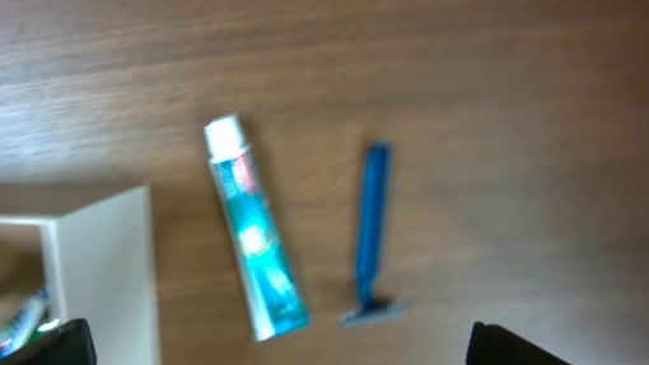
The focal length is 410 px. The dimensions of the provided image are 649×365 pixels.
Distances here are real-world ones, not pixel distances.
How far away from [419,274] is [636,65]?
183 mm

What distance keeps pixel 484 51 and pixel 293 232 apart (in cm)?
16.2

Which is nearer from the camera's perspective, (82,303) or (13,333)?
(82,303)

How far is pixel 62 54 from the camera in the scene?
0.245 meters

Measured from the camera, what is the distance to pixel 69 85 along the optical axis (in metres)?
0.248

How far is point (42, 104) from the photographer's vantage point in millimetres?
248

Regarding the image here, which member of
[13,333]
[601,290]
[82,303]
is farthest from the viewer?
[601,290]

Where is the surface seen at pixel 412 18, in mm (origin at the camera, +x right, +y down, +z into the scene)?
(53, -99, 254)

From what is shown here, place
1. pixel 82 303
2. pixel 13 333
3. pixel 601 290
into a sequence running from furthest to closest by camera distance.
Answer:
1. pixel 601 290
2. pixel 13 333
3. pixel 82 303

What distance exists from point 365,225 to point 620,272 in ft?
0.563

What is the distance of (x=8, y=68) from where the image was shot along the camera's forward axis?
9.62 inches

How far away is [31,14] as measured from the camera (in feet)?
0.790

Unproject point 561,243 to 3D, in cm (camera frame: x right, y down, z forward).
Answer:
(15.3, 4.0, 27.8)

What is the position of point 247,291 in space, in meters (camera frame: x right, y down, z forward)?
(-0.052, 0.073, 0.271)

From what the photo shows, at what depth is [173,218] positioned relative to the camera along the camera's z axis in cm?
26.2

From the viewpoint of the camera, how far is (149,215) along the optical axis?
260 millimetres

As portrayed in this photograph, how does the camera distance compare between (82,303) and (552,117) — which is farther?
(552,117)

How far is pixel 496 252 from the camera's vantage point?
0.907 feet

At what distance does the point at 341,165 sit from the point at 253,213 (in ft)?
0.207

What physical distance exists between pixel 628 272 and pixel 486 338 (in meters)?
0.254

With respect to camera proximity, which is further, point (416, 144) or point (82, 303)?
point (416, 144)

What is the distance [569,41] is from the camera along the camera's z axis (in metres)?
0.261

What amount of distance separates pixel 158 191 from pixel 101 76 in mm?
80
